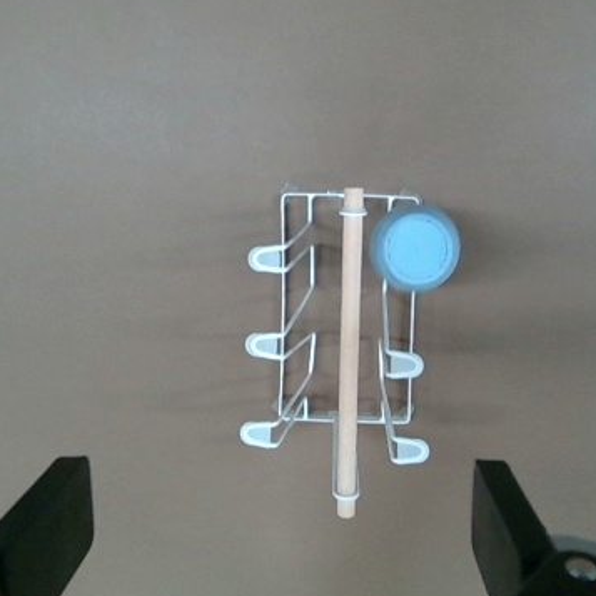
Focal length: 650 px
lateral offset of the holder at (266, 346) from the gripper fingers?
Answer: 3.3 cm to the left
How far off is the cup at (419, 251) from the hand's fingertips?
Answer: 32.7 cm
What's the approach distance from the fingertips to the holder at (266, 346)?
Answer: 33.1 cm
